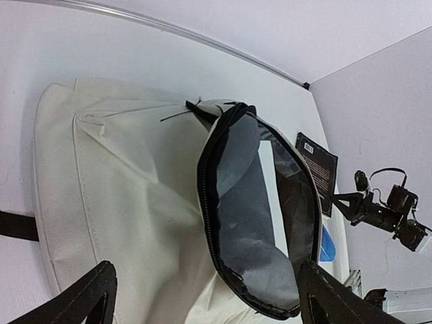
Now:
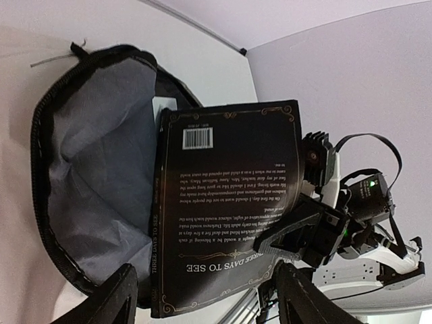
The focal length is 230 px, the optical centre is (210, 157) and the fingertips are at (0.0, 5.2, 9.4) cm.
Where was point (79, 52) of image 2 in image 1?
[194, 109]
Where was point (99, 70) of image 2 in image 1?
[231, 128]
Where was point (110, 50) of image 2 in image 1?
[233, 109]
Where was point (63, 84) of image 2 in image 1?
[214, 143]
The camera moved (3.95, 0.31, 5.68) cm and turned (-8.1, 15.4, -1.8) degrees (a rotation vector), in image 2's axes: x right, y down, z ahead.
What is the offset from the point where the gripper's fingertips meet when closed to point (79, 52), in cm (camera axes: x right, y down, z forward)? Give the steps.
In image 1: (194, 109)
Lens distortion: too large to triangulate
Estimated depth: about 15.7 cm
Right of the camera: about -10.9 cm
Down from the camera: about -8.8 cm
Offset = (right, down, depth) - fingertips = (-10.9, -8.8, 15.7) - (0.0, 5.2, 9.4) = (-10.9, -14.0, 6.3) cm
Between the fingers? no
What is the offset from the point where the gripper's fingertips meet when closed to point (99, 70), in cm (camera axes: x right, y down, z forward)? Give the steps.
In image 1: (231, 128)
Lens distortion: too large to triangulate
Estimated depth: about 12.9 cm
Right of the camera: about -7.1 cm
Down from the camera: about -5.6 cm
Offset = (right, down, depth) - fingertips = (-7.1, -5.6, 12.9) - (0.0, 5.2, 9.4) = (-7.1, -10.8, 3.5) cm
Between the fingers? no
